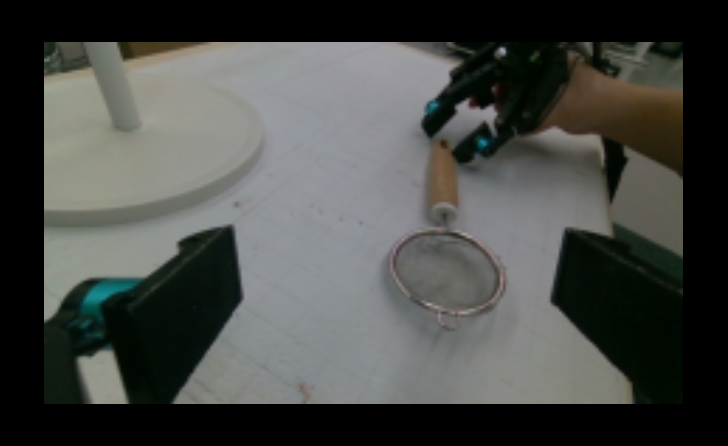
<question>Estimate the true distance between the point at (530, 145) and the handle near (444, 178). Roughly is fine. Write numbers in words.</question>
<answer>One hundred ninety-seven millimetres.</answer>
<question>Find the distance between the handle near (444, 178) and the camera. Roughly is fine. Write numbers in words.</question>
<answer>Two hundred sixty-four millimetres.</answer>
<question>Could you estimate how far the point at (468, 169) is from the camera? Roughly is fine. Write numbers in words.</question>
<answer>Three hundred twenty-two millimetres.</answer>
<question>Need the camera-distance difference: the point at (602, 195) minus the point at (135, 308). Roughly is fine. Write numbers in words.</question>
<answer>Two hundred seventy-three millimetres.</answer>
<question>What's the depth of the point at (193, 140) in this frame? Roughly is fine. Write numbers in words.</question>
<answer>Two hundred sixty-two millimetres.</answer>
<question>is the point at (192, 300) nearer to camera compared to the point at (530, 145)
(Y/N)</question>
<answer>Y.</answer>
